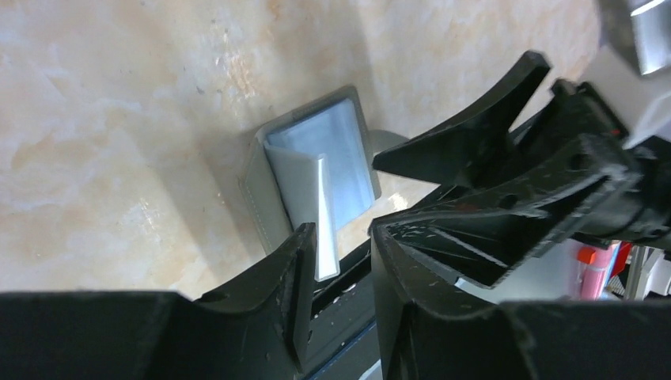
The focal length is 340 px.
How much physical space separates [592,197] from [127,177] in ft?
0.763

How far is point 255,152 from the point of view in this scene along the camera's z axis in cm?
23.4

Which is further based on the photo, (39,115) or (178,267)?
(178,267)

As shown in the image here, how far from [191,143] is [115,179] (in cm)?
4.5

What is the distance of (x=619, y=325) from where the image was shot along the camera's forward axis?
3.2 cm

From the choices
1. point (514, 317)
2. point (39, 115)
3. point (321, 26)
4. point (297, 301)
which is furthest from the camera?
point (321, 26)

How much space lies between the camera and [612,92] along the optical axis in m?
0.164

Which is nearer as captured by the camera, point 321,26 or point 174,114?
point 174,114

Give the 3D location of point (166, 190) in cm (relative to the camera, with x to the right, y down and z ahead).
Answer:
(-10.6, 0.0, 20.6)

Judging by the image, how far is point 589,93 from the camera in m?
0.175

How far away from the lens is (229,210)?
0.768 feet

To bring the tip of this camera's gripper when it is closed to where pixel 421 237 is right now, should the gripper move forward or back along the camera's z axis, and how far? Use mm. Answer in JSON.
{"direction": "forward", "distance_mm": 49}

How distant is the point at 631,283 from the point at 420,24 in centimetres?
133.0

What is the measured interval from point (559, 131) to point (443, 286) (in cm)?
13.9

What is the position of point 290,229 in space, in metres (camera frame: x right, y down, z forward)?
(-0.040, 0.031, 0.266)

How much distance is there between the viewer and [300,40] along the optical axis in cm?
23.1

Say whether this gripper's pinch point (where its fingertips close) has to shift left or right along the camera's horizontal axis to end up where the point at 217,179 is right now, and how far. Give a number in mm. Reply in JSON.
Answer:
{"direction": "left", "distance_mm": 81}

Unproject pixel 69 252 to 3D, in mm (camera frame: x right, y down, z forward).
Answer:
(-149, 34, 185)

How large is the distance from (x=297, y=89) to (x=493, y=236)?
15.8 centimetres

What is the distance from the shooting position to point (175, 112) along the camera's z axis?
198mm

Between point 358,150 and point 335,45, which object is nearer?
point 335,45

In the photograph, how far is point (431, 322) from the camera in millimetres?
49

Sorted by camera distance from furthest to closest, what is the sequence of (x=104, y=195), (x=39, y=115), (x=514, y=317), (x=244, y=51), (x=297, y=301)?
1. (x=244, y=51)
2. (x=104, y=195)
3. (x=39, y=115)
4. (x=297, y=301)
5. (x=514, y=317)

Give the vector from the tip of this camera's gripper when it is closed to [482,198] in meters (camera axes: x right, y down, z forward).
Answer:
(0.072, -0.015, 0.024)

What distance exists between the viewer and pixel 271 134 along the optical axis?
23.2 cm

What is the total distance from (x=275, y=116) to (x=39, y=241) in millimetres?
149

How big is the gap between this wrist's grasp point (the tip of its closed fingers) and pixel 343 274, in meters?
0.191
